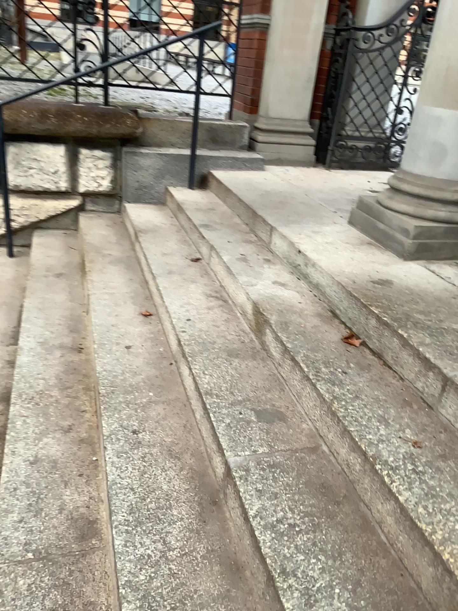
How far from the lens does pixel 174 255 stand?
2969 mm

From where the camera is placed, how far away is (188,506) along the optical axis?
1.50 meters

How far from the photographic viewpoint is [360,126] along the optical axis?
4465 mm

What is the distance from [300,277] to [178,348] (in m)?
0.71

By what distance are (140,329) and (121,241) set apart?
1.22 meters

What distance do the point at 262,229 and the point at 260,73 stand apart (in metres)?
1.92

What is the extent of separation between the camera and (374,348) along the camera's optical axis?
1.86 meters

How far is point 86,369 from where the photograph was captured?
2301 mm

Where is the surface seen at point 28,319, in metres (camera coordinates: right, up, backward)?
(-1.08, -0.11, -2.74)

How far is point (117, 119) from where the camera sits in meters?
3.71

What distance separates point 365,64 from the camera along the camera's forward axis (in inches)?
167

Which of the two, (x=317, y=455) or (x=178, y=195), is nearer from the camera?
(x=317, y=455)

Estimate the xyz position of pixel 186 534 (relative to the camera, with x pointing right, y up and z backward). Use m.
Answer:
(-0.12, -0.65, -1.40)

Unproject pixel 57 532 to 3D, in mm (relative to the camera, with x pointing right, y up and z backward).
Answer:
(-516, -704, -1531)

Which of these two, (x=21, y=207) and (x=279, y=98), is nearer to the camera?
(x=21, y=207)

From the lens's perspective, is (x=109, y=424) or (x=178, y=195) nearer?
(x=109, y=424)

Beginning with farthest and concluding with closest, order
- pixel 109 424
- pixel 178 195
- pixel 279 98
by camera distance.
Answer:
pixel 279 98 > pixel 178 195 > pixel 109 424

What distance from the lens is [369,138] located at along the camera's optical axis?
454cm

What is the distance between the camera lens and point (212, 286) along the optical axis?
8.52 ft

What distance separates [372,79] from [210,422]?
3723mm

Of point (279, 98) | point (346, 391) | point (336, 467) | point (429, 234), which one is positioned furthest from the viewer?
point (279, 98)

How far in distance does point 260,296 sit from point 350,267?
44cm

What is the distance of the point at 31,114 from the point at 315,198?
2061 mm
